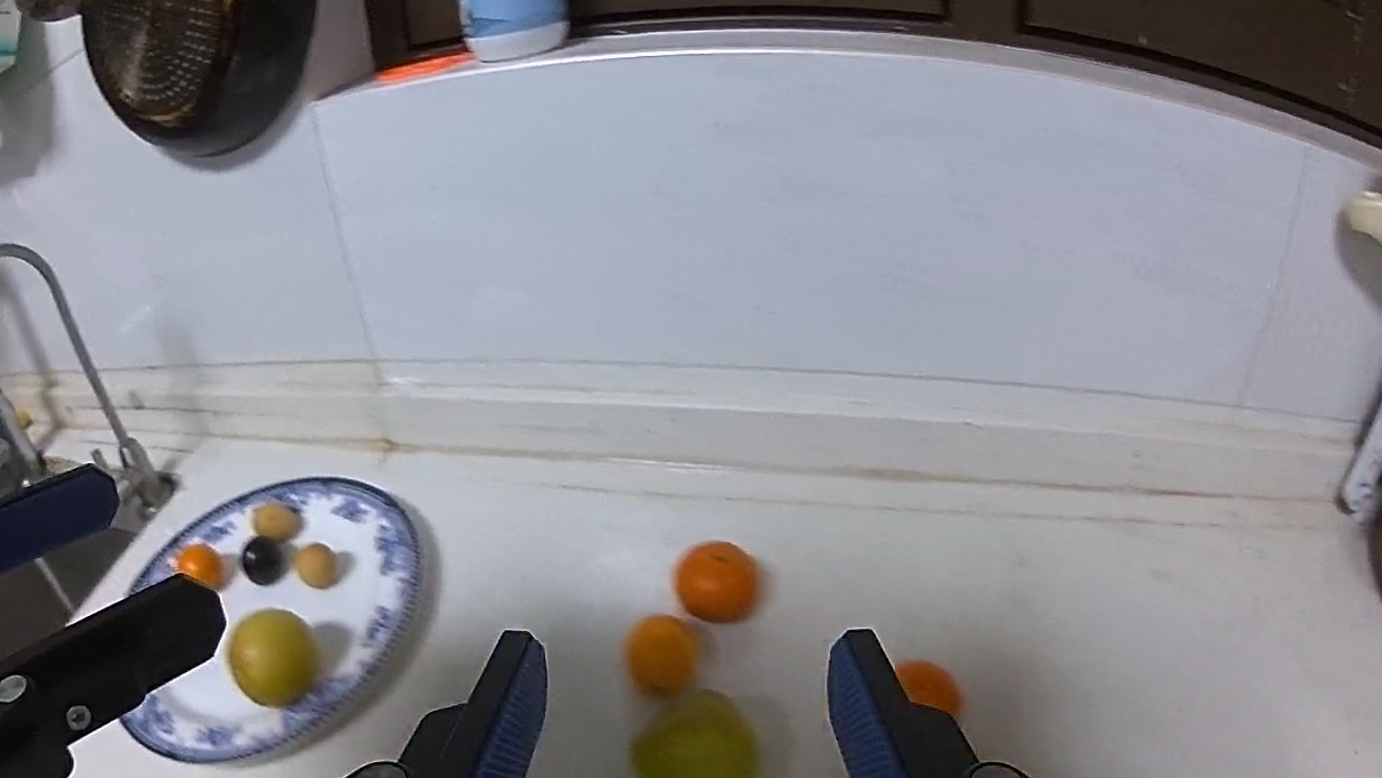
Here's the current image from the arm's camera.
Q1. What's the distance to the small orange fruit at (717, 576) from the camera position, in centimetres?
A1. It's about 33 cm away.

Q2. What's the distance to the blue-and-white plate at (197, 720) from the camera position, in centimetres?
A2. It's about 28 cm away.

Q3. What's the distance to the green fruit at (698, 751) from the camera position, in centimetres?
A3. It's about 24 cm away.

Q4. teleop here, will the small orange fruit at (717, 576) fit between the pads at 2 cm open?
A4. no

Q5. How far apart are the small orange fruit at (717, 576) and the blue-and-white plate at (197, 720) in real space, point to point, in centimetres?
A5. Estimated: 28 cm.

